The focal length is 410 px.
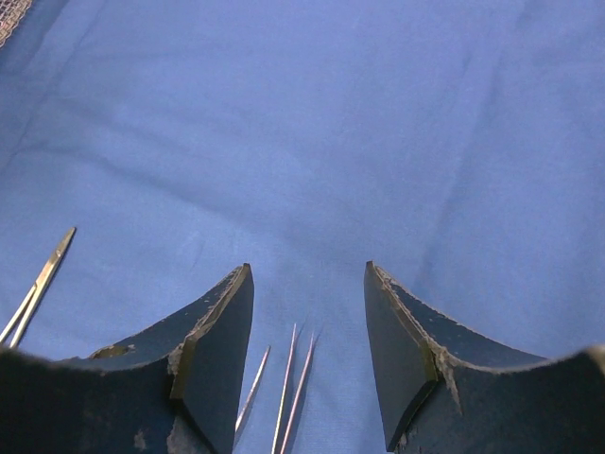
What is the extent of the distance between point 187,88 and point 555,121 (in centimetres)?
26.3

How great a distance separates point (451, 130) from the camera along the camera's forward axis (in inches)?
10.90

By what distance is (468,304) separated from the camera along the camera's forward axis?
0.796 feet

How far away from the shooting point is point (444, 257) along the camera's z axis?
252 mm

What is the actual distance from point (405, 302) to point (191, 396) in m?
0.06

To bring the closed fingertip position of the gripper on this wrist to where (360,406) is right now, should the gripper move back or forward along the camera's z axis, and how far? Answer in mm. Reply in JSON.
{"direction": "forward", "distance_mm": 83}

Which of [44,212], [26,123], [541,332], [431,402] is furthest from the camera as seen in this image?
[26,123]

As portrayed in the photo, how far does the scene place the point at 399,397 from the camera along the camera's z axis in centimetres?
8.9

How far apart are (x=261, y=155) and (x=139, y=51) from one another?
0.14 metres

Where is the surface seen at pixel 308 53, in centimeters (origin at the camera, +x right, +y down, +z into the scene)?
(0.5, -13.1, 30.9)

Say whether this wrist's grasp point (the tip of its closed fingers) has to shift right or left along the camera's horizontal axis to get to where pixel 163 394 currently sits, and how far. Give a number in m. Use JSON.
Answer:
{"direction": "left", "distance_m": 0.022}

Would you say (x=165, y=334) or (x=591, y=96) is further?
(x=591, y=96)

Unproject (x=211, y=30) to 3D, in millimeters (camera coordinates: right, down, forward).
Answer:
(-72, -156, 325)

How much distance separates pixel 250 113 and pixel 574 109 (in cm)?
22.5

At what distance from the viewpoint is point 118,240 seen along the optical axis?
0.28m

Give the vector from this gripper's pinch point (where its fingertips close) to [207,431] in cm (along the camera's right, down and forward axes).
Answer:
(-2.1, 2.4, -6.6)

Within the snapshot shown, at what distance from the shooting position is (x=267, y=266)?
26.3 cm

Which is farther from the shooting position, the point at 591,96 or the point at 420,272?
the point at 591,96

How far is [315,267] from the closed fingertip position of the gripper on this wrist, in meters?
0.11

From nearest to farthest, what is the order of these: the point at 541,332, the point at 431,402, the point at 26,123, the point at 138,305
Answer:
the point at 431,402
the point at 541,332
the point at 138,305
the point at 26,123

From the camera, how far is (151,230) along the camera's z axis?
279mm

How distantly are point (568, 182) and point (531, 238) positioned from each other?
0.05 meters

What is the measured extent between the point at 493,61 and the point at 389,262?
0.550 ft

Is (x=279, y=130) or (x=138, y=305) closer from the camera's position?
(x=138, y=305)

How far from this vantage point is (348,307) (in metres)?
0.25

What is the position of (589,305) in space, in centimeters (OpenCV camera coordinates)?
(17.0, 4.7, 23.5)

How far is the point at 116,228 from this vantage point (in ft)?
0.93
